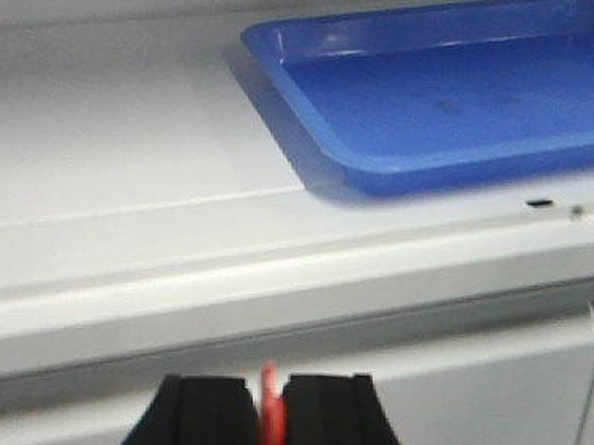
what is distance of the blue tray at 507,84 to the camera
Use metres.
0.585 m

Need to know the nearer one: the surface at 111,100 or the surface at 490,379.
The surface at 490,379

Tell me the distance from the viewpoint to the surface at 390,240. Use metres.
0.415 m

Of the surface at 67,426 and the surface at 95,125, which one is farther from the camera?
The surface at 95,125

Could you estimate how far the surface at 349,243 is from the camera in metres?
0.409 m

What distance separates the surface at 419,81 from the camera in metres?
0.589 m

